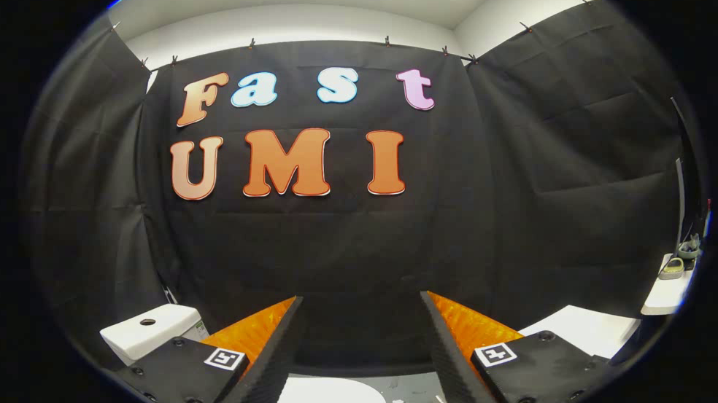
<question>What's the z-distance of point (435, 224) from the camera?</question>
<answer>approximately 109.7 centimeters</answer>
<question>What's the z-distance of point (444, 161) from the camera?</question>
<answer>approximately 116.3 centimeters</answer>
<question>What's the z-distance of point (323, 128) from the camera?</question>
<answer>approximately 108.9 centimeters</answer>
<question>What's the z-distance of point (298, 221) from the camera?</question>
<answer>approximately 102.1 centimeters</answer>
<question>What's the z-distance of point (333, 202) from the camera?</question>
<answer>approximately 104.8 centimeters</answer>
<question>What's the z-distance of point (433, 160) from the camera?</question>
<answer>approximately 115.1 centimeters</answer>
